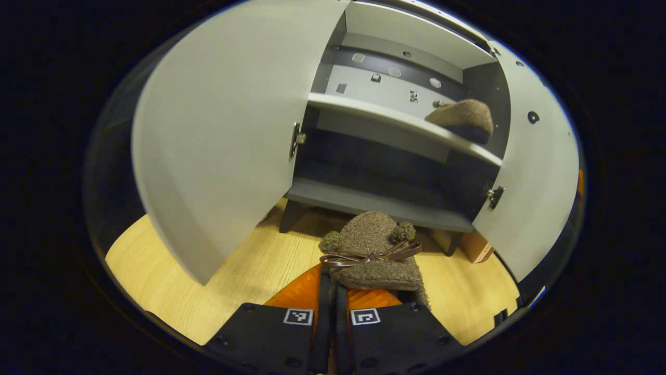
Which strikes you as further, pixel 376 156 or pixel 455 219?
pixel 376 156

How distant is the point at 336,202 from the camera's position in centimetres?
32.9

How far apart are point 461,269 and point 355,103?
53.2cm

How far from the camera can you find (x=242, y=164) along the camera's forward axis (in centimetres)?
14.4

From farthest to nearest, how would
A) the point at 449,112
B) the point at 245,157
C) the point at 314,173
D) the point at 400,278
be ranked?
the point at 314,173
the point at 449,112
the point at 245,157
the point at 400,278

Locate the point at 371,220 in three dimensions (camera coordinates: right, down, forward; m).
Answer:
(0.040, 0.036, 0.164)

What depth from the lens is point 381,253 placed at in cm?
11.4

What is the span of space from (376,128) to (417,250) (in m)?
0.479

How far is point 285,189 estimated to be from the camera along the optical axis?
31.2 cm

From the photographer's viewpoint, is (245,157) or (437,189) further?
(437,189)

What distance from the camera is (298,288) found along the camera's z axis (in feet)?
0.297

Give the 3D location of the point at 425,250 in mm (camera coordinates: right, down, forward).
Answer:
(262, 193, 386)

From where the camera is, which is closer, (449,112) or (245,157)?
(245,157)

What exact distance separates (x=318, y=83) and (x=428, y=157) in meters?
0.451

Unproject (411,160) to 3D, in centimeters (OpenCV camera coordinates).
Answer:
(27.8, -11.7, 53.2)

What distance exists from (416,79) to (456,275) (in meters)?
0.744

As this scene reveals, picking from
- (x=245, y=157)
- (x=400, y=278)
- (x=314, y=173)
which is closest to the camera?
(x=400, y=278)

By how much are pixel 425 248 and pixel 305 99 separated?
502 millimetres

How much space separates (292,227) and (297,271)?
0.135m

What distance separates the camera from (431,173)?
541 millimetres

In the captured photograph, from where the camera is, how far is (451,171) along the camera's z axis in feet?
1.527

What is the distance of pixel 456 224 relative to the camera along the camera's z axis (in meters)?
0.317

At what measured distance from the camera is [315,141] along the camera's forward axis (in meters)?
0.538
